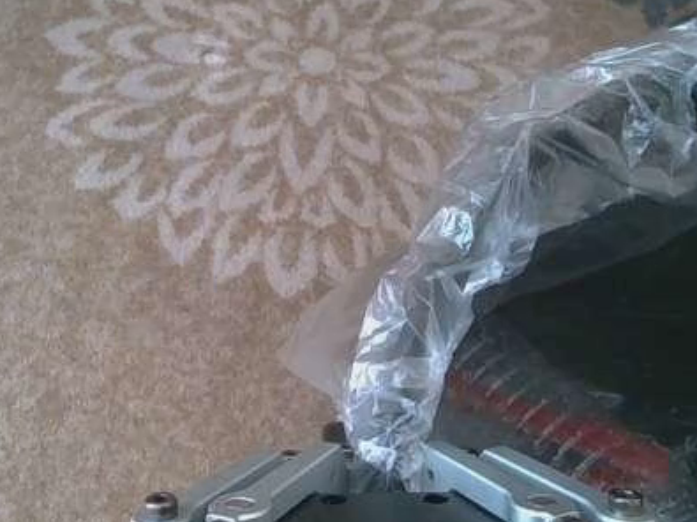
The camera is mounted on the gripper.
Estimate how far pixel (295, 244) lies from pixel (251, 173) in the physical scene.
7.1cm
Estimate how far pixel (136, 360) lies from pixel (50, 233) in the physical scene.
12.1cm
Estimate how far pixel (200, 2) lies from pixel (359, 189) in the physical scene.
23.3cm
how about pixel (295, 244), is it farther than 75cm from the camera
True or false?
false
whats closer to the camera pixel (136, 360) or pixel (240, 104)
pixel (136, 360)
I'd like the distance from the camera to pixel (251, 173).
54.8cm
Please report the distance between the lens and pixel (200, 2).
61.9cm
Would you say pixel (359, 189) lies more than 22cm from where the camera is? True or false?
true
